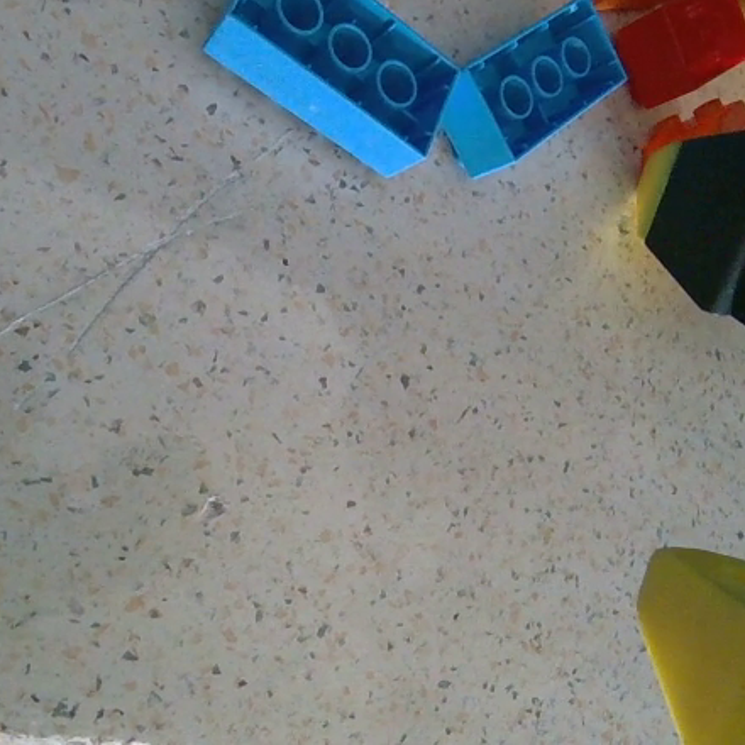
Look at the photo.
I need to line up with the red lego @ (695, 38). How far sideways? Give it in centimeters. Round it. 14 centimeters right, more or less.
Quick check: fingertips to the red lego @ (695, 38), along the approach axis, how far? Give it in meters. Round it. That'd be 0.20 meters.
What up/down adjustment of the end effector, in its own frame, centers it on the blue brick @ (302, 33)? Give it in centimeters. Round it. Shift 7 centimeters up.
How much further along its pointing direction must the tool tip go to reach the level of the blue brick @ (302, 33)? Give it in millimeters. About 114 millimeters, forward only.
